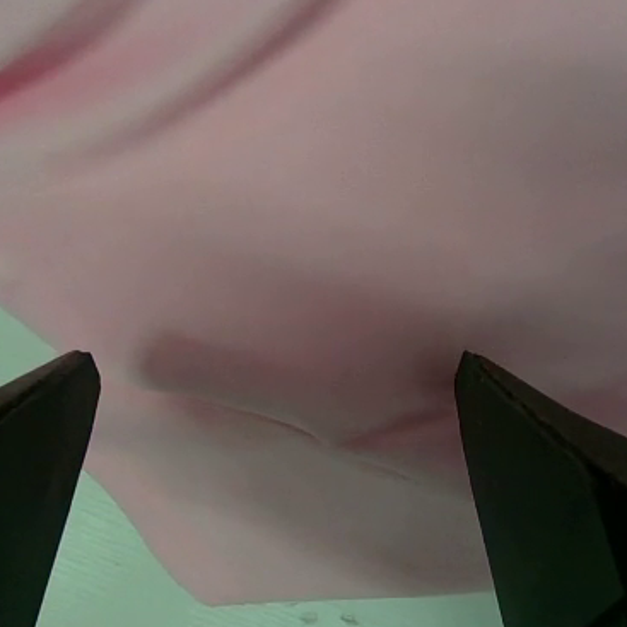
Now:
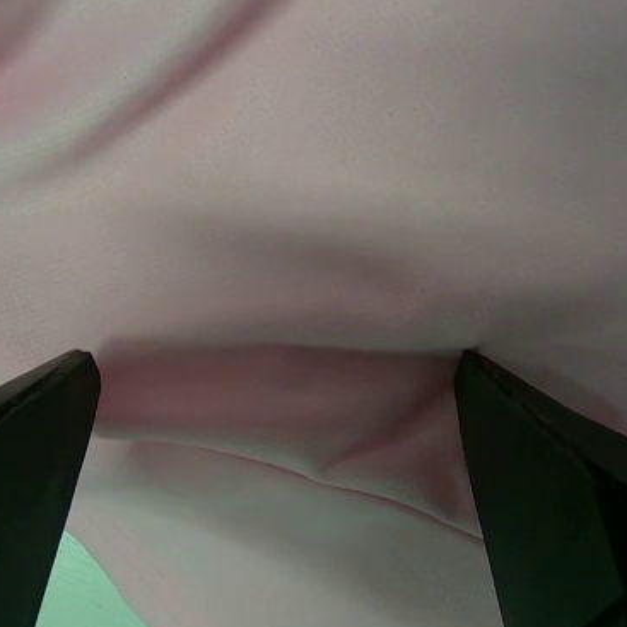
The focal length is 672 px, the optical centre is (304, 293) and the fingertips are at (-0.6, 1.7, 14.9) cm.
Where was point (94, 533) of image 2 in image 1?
[125, 489]
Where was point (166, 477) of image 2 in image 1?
[195, 430]
